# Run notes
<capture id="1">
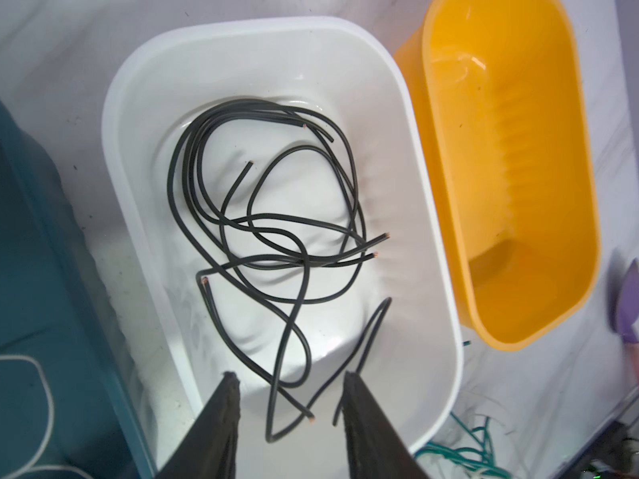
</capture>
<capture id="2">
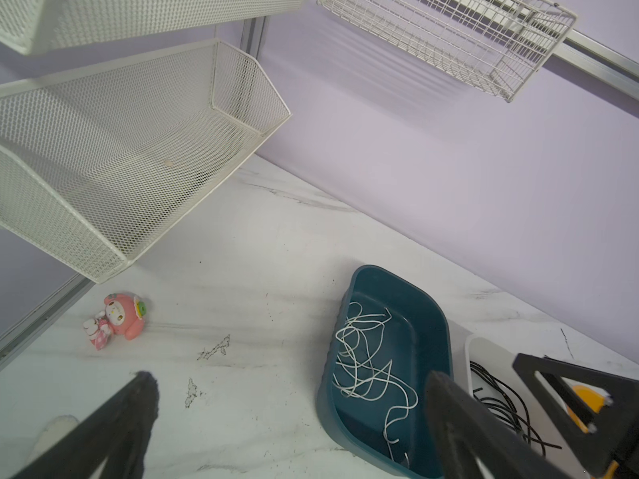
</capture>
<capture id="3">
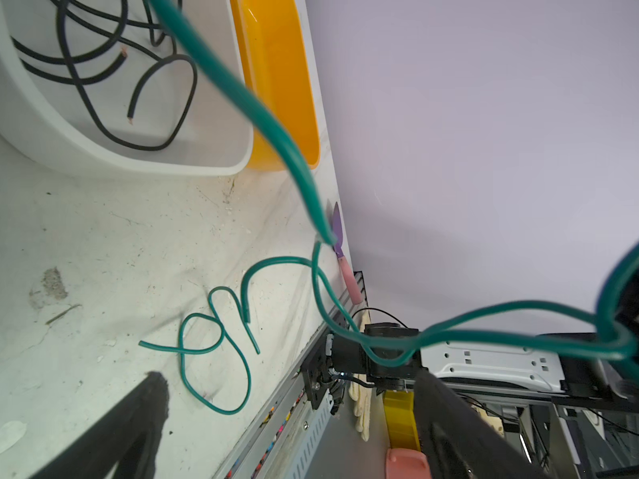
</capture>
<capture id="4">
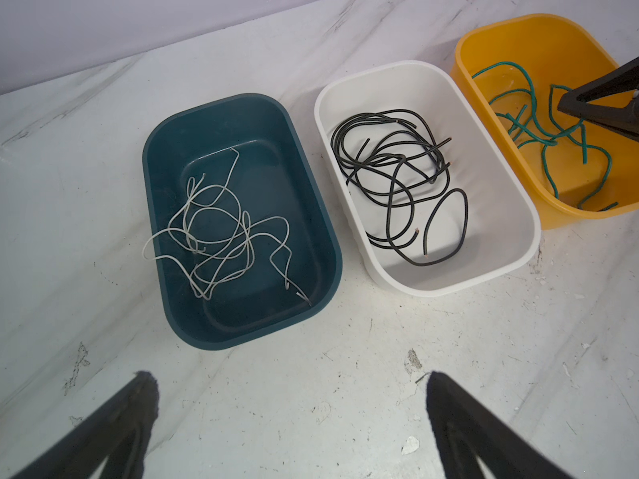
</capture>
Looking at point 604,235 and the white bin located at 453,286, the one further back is point 604,235.
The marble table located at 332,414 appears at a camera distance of 10.4 inches.
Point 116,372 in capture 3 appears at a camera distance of 6.5 inches.
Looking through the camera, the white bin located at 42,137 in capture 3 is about 4.3 inches away.
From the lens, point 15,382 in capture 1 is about 5.3 inches away.
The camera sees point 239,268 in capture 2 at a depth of 16.6 inches.
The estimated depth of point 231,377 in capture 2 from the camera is 12.8 inches.
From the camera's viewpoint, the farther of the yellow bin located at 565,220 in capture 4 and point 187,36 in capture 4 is point 187,36 in capture 4.
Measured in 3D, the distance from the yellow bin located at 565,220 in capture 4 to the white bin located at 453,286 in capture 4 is 5.8 inches.
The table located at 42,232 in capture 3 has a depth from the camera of 5.4 inches.
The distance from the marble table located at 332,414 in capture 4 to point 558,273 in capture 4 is 11.1 inches.
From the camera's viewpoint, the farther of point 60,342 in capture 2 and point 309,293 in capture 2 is point 309,293 in capture 2.
